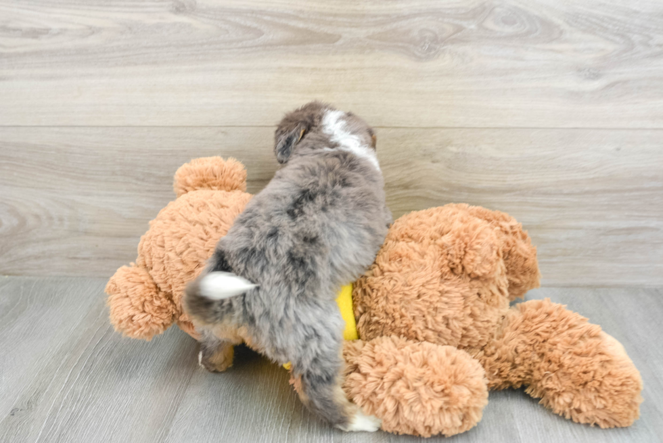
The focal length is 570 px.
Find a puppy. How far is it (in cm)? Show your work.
Location: (298, 259)
Endpoints: (274, 359), (333, 110)
Span in pixels = √((333 − 274)² + (359 − 110)²) = 256 px
Actual span ≈ 22.3 cm
Depth = focal length × actual span / span in pixels = 570 × 22.3 / 256 = 49.7 cm
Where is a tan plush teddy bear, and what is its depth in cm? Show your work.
Location: (406, 311)
Endpoints: (143, 238), (638, 376)
Span in pixels = √((638 − 143)² + (376 − 238)²) = 514 px
Actual span ≈ 49.0 cm
Depth = focal length × actual span / span in pixels = 570 × 49.0 / 514 = 54.3 cm
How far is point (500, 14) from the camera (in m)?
0.607
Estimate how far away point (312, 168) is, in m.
0.519
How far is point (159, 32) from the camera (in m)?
0.635
